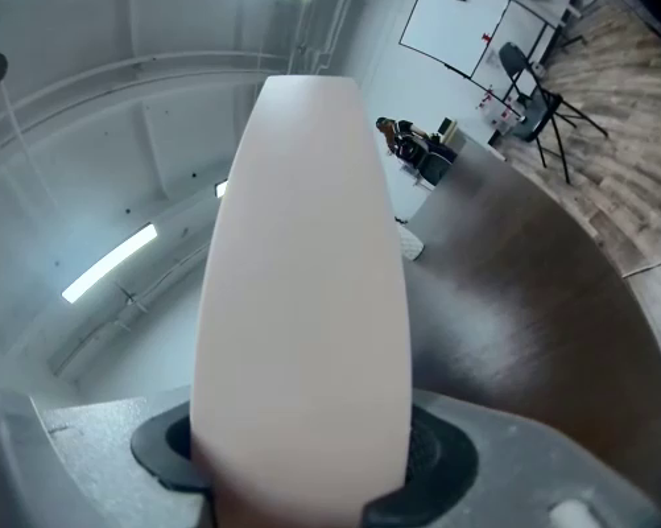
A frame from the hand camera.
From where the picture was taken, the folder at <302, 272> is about 58 millimetres away.
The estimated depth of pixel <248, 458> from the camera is 40 millimetres.
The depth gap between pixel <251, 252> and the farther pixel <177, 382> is 1961 millimetres.
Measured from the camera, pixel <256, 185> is 66 millimetres away.
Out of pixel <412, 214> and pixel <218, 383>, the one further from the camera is pixel <412, 214>.
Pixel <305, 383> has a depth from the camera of 49 millimetres.
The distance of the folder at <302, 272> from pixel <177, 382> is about 3329 millimetres.
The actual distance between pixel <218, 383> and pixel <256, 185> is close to 66 millimetres.
